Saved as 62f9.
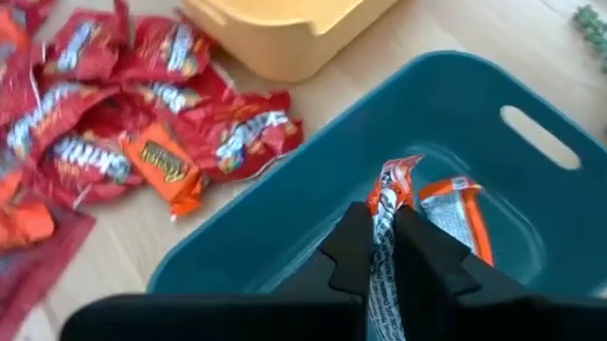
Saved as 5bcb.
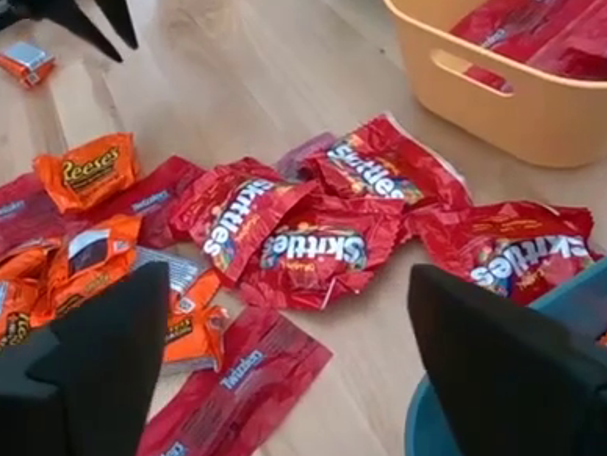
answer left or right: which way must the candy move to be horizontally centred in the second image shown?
Right.

